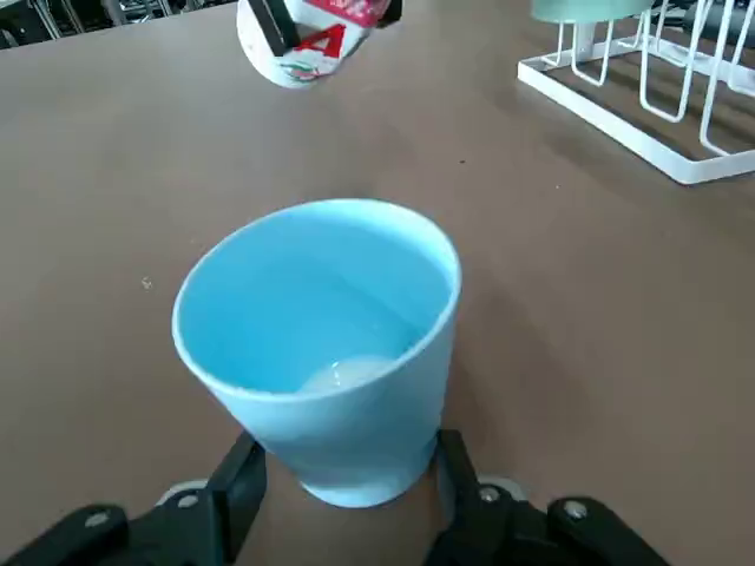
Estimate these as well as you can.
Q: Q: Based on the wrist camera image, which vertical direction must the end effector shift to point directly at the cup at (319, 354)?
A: up
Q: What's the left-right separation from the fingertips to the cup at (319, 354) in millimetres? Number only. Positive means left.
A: 14
